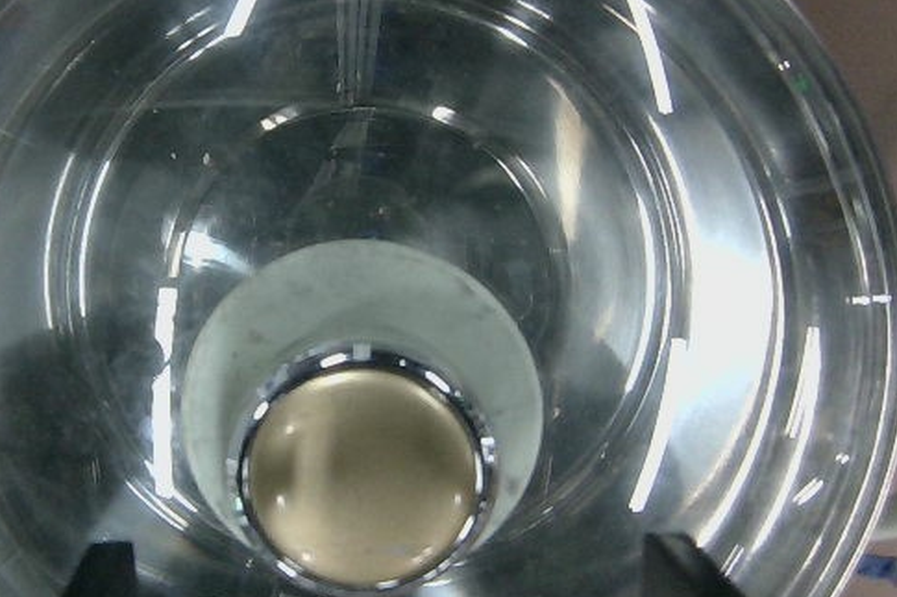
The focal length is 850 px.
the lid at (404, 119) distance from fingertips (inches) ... 6.2
